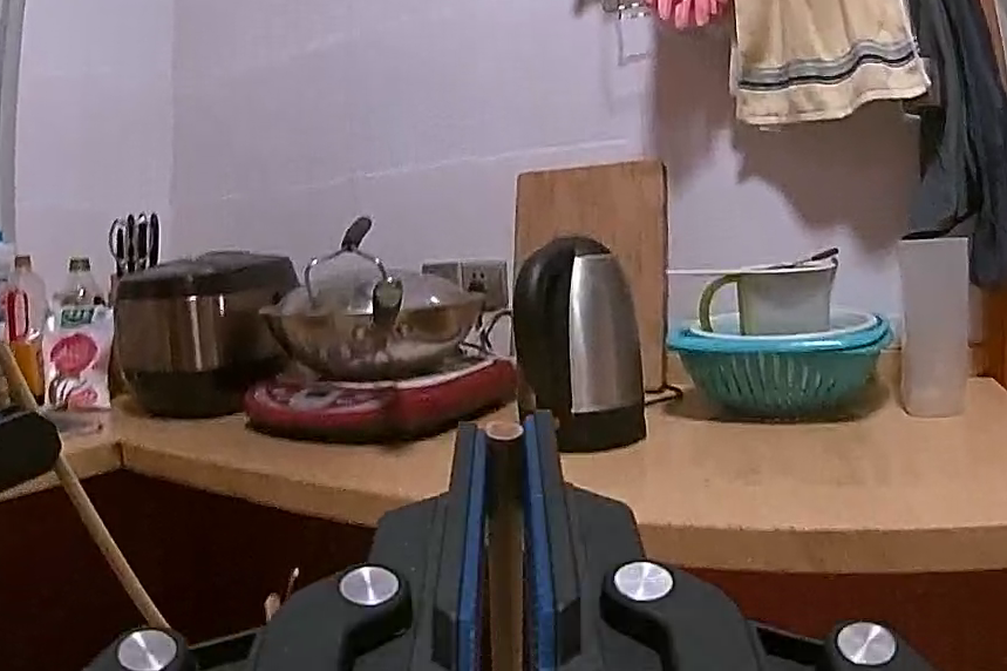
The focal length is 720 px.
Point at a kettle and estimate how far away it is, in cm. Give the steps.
Pixel: (577, 333)
Endpoints: (516, 349), (638, 338)
Size in pixels = sqrt((638 - 516)**2 + (349 - 338)**2) = 122 px
Real size ~ 13.9 cm
Distance from the camera = focal length * real size / size in pixels = 720 * 13.9 / 122 = 82.0 cm
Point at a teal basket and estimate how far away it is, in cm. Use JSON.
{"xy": [753, 375], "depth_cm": 79.5}
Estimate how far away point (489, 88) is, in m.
1.245
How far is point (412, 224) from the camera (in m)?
1.318
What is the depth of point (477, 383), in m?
0.965
